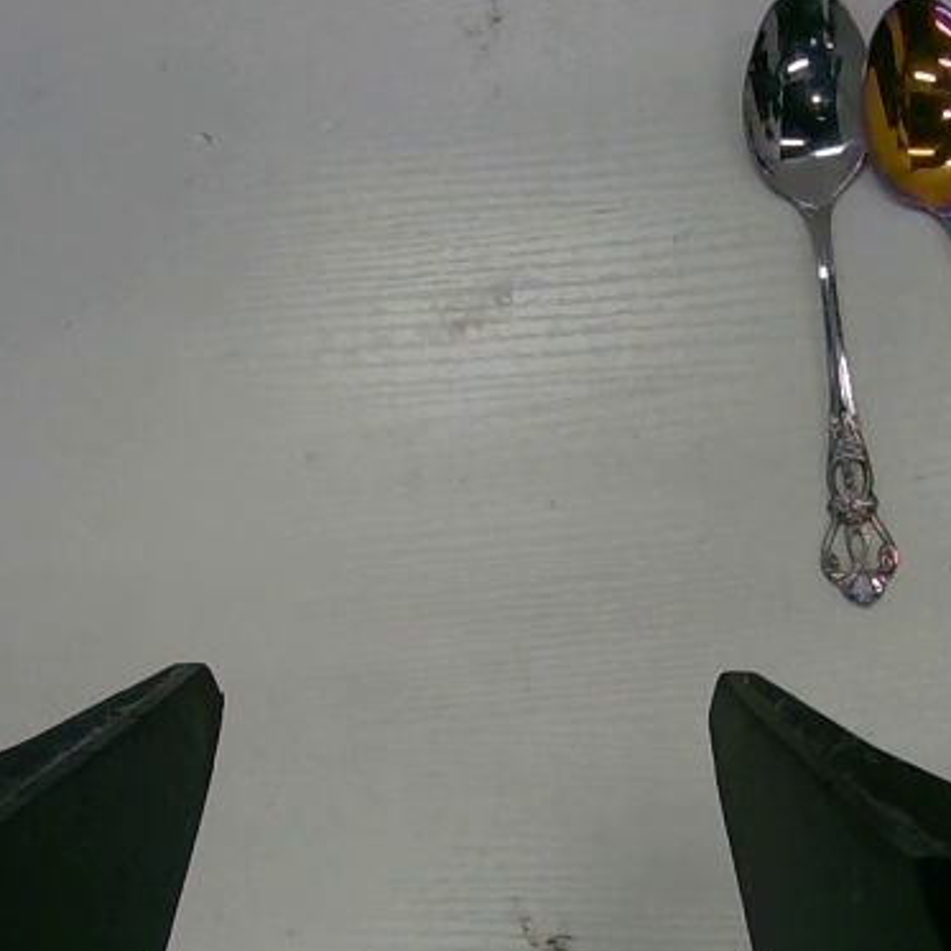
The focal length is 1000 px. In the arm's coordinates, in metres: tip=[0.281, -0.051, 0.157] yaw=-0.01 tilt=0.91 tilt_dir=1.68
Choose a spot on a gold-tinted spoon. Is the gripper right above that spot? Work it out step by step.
Gold-tinted spoon: pixel (931, 90)
Where the gripper would land: (558, 642)
Error right in the picture ≈ 0.098 m
Error up in the picture ≈ 0.142 m
Picture right, in the arm's axes = (cos(yaw), sin(yaw)) = (cos(-0.01), sin(-0.01)) = (1.000, -0.010)
Picture up, in the arm's axes = (-sin(yaw), cos(yaw)) = (0.010, 1.000)
Move = error right · picture right + error up · picture up = 0.098 · (1.000, -0.010) + 0.142 · (0.010, 1.000) = (0.099, 0.141) m
Goal = tip + move = (0.281, -0.051) + (0.099, 0.141) = (0.380, 0.090) m
Distance to move = √(0.099² + 0.141²) = 0.172 m
Lined up (within 0.02 m)? 0.172 ≥ 0.02, so no
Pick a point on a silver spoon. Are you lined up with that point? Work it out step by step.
Silver spoon: pixel (801, 90)
Where the gripper would land: (558, 642)
Error right in the picture ≈ 0.066 m
Error up in the picture ≈ 0.144 m
Picture right, in the arm's axes = (cos(yaw), sin(yaw)) = (cos(-0.01), sin(-0.01)) = (1.000, -0.010)
Picture up, in the arm's axes = (-sin(yaw), cos(yaw)) = (0.010, 1.000)
Move = error right · picture right + error up · picture up = 0.066 · (1.000, -0.010) + 0.144 · (0.010, 1.000) = (0.067, 0.143) m
Goal = tip + move = (0.281, -0.051) + (0.067, 0.143) = (0.348, 0.092) m
Distance to move = √(0.067² + 0.143²) = 0.158 m
Lined up (within 0.02 m)? 0.158 ≥ 0.02, so no
